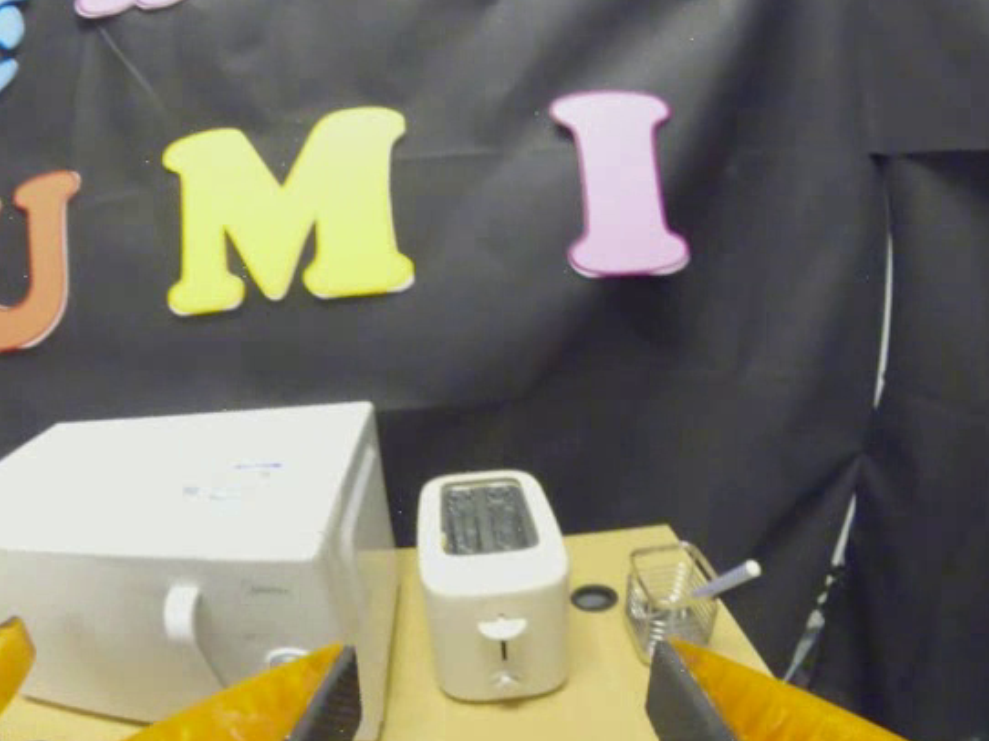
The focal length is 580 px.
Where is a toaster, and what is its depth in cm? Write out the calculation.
Location: (493, 588)
Endpoints: (422, 587), (570, 587)
Span in pixels = 570 - 422 = 148 px
True span ≈ 12.2 cm
Distance from the camera = focal length · true span / span in pixels = 580 · 12.2 / 148 = 47.8 cm
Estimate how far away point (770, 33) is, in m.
0.623
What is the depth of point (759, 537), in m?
0.906
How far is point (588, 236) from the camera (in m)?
0.756
